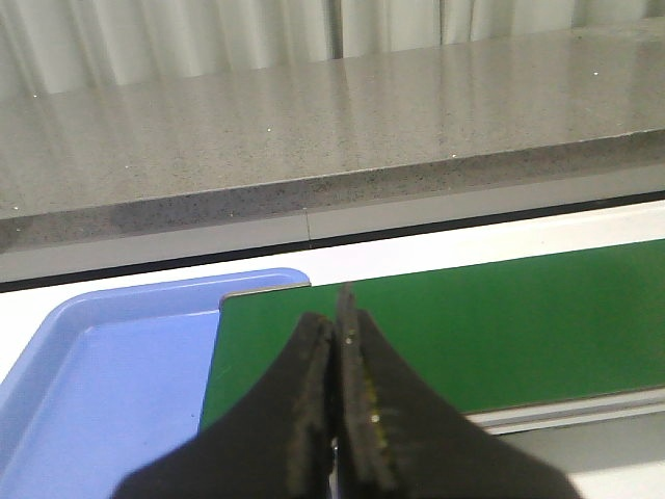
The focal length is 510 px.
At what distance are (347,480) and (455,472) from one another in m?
0.03

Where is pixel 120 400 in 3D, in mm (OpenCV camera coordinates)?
(-181, 148, 436)

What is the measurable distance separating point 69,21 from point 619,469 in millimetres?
1134

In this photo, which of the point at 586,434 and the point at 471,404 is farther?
the point at 586,434

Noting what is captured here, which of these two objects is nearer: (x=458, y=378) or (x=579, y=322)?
(x=458, y=378)

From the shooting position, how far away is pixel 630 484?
0.33 m

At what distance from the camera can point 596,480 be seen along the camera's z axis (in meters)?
0.34

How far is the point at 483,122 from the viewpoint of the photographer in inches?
26.73

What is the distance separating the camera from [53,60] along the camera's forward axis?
1.05m

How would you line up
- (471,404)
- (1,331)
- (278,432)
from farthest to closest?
(1,331)
(471,404)
(278,432)

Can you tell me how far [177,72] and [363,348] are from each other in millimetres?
1086

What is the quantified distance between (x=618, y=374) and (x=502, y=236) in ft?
0.97

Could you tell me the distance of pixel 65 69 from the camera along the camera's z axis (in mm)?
1060

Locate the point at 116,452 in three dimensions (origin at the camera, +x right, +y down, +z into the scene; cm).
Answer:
(-16.4, 17.1, 39.0)

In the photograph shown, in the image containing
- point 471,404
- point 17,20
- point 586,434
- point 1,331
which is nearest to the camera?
point 471,404

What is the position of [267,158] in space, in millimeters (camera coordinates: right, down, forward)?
(-83, -85, 641)

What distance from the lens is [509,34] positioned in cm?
110.0

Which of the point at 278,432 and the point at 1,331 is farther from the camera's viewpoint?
the point at 1,331

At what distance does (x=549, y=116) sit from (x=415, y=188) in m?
0.22

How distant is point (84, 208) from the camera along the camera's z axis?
57.0cm

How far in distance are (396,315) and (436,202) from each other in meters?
0.25

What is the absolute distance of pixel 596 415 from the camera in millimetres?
315

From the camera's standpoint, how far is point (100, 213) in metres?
0.57
